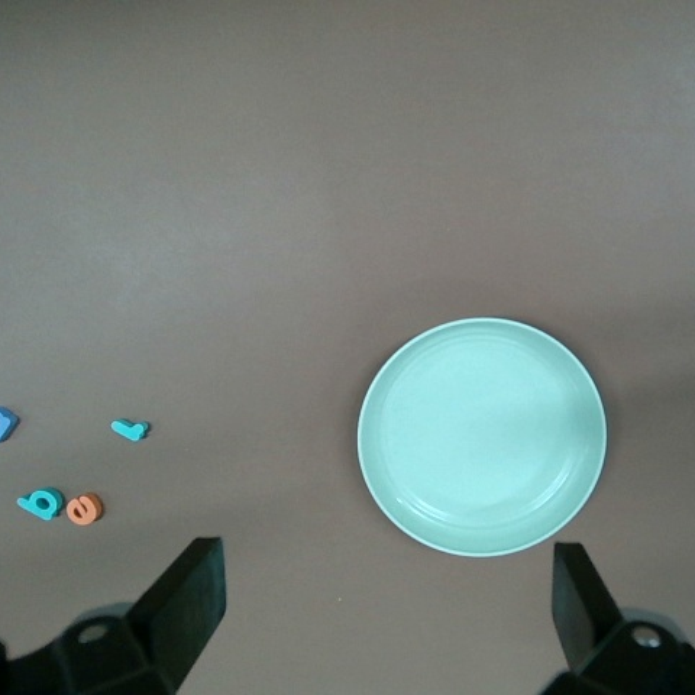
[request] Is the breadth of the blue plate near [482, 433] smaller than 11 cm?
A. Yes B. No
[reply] B
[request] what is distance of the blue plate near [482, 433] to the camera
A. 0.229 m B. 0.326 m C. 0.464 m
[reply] C
